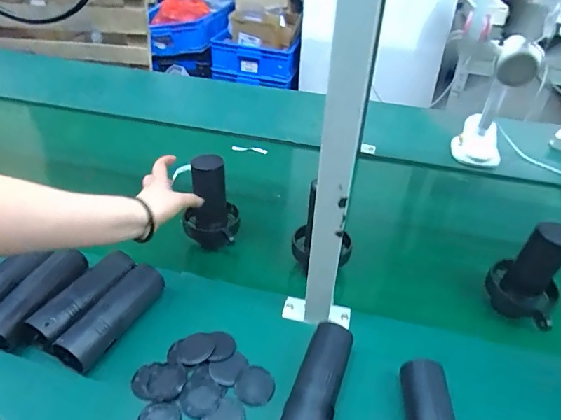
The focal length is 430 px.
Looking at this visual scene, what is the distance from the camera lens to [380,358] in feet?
1.900

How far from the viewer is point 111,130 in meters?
1.175

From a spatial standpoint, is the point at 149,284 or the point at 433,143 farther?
the point at 433,143

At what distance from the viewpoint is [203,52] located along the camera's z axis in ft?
6.614

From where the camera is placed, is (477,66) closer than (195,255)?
No

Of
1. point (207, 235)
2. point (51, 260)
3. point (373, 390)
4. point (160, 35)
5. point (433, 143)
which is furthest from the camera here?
point (160, 35)

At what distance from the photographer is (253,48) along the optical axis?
191.0 centimetres

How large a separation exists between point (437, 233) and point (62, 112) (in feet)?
3.388

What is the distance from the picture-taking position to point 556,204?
1.003 metres

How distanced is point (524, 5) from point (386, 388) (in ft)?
6.368

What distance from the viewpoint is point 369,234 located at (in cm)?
93.0

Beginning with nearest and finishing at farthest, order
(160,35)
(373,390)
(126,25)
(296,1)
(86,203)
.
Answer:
(86,203), (373,390), (126,25), (160,35), (296,1)

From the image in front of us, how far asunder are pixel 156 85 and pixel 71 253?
2.711ft

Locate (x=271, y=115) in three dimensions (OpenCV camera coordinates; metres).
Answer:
(-0.027, -0.271, 1.225)

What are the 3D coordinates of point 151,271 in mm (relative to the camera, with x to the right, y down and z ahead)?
(-194, 93, 643)

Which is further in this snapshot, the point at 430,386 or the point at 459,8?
the point at 459,8

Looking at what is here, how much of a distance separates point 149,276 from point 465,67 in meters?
1.492

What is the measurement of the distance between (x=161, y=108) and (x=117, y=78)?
276 mm

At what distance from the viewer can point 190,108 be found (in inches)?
48.48

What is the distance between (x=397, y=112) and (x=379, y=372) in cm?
81.2

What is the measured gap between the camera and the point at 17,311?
0.580 m

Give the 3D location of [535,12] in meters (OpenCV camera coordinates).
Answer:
(1.107, -0.861, 1.869)

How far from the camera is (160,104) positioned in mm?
1238
